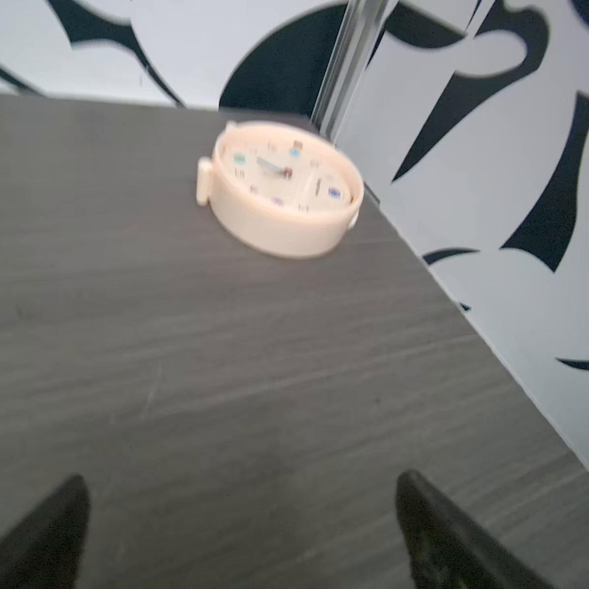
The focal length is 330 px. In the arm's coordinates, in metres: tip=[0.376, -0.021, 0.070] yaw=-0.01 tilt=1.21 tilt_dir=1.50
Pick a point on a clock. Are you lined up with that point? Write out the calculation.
Clock: at (284, 188)
Where the gripper would land if lowered straight down: (223, 523)
Error right in the image: about 0.035 m
Error up in the image: about 0.201 m
Image right, in the arm's axes = (cos(yaw), sin(yaw)) = (cos(-0.01), sin(-0.01)) = (1.000, -0.010)
Image up, in the arm's axes = (-sin(yaw), cos(yaw)) = (0.010, 1.000)
Move = error right * image right + error up * image up = 0.035 * (1.000, -0.010) + 0.201 * (0.010, 1.000) = (0.037, 0.201) m
New position = tip + move = (0.376, -0.021) + (0.037, 0.201) = (0.413, 0.180) m
Length of the move = sqrt(0.037^2 + 0.201^2) = 0.204 m
Lined up (within 0.02 m)? 0.204 >= 0.02, so no
